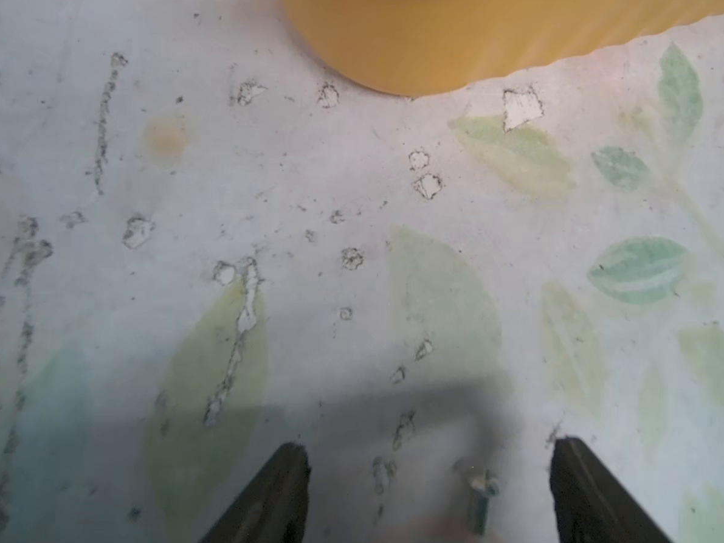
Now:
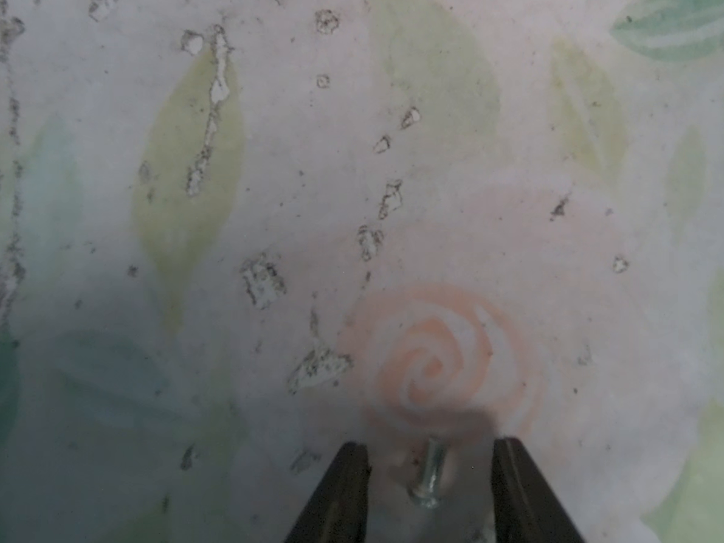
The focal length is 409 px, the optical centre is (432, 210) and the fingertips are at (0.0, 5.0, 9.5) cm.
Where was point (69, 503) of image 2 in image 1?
out of view
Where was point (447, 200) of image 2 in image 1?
[455, 430]
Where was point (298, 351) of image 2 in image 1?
out of view
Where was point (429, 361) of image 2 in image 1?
out of view
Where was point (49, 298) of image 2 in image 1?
out of view
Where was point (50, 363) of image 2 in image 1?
out of view
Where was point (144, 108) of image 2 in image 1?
[168, 336]
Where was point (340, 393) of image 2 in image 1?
out of view
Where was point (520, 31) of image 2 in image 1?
[516, 273]
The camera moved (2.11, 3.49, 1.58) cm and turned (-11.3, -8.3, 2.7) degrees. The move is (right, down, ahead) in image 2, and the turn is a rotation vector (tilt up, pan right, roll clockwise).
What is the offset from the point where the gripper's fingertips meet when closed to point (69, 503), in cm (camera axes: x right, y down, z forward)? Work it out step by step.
In image 1: out of view, so can't triangulate
Depth ≈ 9.3 cm
Right of the camera ≈ -8.3 cm
Down from the camera ≈ 6.3 cm
Offset = (right, down, depth) - fingertips = (-8.3, 6.3, 9.3) - (0.0, 5.0, 9.5) = (-8.3, 1.3, -0.2) cm
Would the fingertips close on that exact spot? no
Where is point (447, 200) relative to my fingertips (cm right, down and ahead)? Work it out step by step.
In image 1: (455, 430)
Lens distortion: small, but non-square pixels can throw off triangulation
Depth ≈ 10.1 cm
Right of the camera = (x - centre x) · depth / focal length = (447 - 432) · 10.1 / 409 = 0.4 cm
Down from the camera = (y - centre y) · depth / focal length = (200 - 210) · 10.1 / 409 = -0.2 cm
Offset = (right, down, depth) - fingertips = (0.4, -0.2, 10.1) - (0.0, 5.0, 9.5) = (0.4, -5.2, 0.6) cm
Would the fingertips close on that exact spot? no
